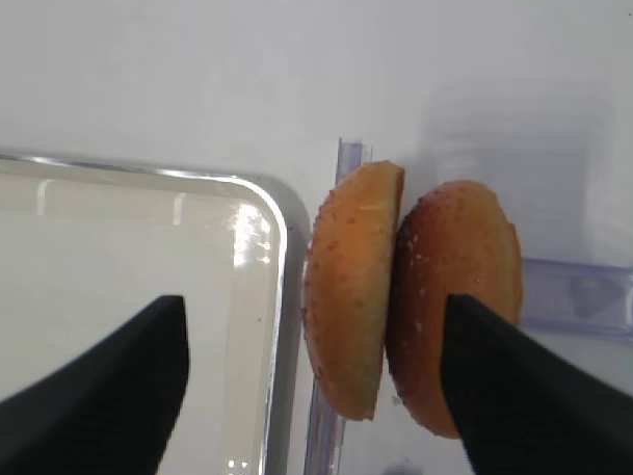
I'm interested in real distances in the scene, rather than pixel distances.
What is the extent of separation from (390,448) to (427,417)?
97 millimetres

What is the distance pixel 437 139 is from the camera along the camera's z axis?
9.64 inches

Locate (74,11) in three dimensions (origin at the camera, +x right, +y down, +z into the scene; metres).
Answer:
(-0.125, -0.117, 0.261)

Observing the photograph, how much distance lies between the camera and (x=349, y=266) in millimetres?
149

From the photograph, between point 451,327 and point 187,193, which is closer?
point 451,327

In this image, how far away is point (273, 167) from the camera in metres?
0.257

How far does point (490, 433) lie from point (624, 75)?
0.206 metres

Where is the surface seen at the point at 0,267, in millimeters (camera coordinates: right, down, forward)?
(-169, 16, 274)

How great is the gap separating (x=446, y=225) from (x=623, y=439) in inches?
4.36

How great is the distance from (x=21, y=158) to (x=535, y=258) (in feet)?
0.833

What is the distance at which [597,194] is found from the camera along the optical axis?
0.237 metres

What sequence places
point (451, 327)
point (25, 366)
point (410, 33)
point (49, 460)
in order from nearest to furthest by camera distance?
point (49, 460) < point (451, 327) < point (410, 33) < point (25, 366)

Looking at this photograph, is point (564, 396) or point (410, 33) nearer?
point (564, 396)

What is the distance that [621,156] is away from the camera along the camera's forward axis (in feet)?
0.770

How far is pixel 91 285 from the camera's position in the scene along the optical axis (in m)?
0.270

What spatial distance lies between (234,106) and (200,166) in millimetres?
36

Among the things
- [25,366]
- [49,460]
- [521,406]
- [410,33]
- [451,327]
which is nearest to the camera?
[49,460]

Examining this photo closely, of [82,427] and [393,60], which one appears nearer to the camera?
[82,427]

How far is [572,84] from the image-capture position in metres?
0.235

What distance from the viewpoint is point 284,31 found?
25.0 cm

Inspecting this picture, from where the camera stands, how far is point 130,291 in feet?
0.879

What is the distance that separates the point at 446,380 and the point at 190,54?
20.9 centimetres

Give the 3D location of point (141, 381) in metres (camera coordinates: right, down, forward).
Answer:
(-0.032, 0.027, 0.095)
